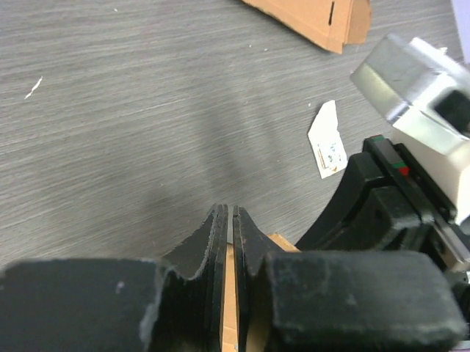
line length the small white sticker near x=324, y=135 to the cardboard box near x=332, y=23:
6.2in
object length the small white sticker near x=324, y=135:
3.4in
